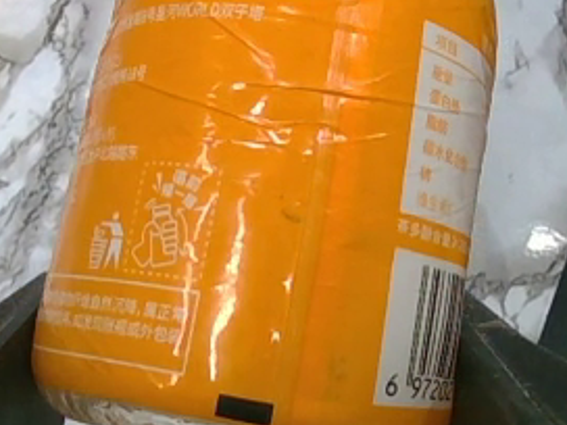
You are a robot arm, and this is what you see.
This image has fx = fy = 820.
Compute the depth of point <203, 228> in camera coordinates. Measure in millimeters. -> 99 mm or so.
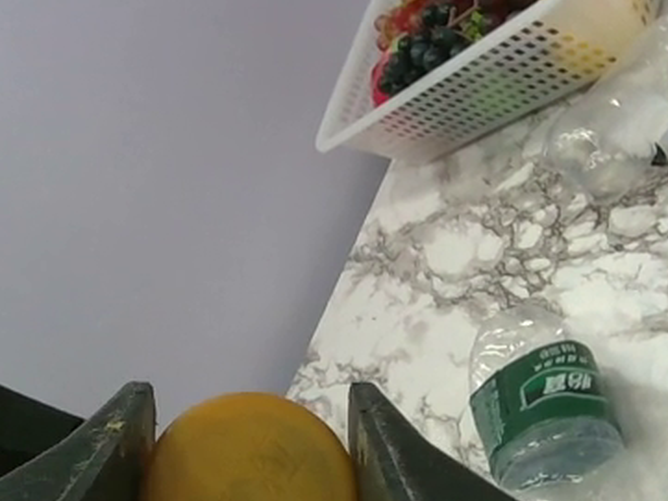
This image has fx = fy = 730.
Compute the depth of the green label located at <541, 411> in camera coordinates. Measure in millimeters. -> 379 mm or so.
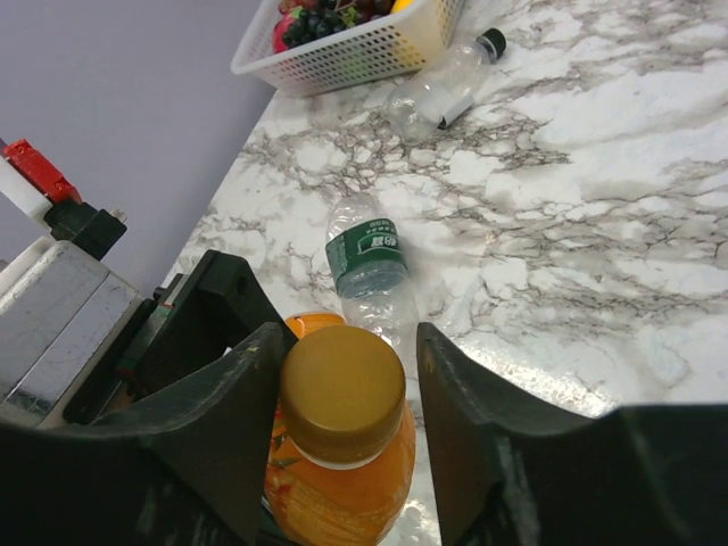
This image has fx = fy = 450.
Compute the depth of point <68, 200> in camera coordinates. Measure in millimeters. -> 123 mm or so.
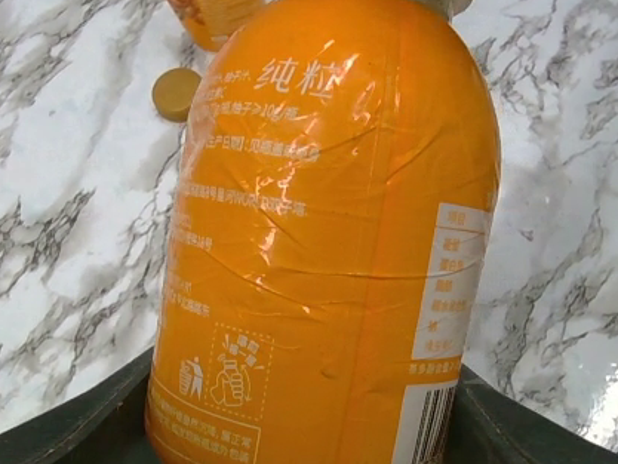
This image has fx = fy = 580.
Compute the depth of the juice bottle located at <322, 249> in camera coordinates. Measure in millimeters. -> 90 mm or so.
